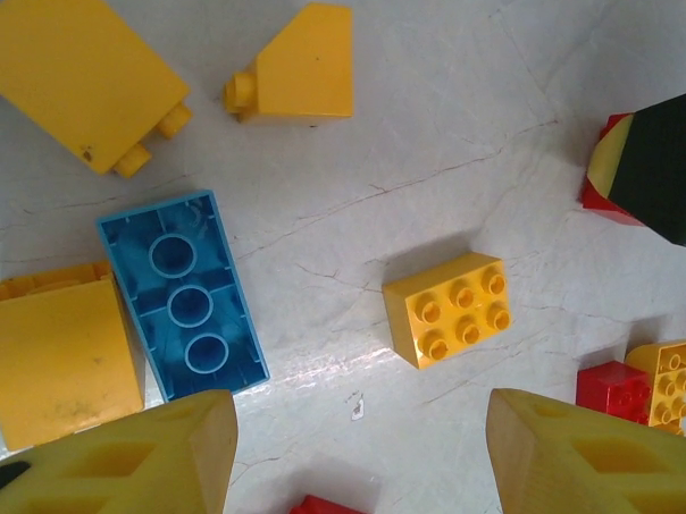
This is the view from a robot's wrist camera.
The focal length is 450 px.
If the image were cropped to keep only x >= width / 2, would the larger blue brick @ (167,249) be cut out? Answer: yes
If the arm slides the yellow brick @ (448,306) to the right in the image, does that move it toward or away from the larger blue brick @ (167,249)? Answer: away from
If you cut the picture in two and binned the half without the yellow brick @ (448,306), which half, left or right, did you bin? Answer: left
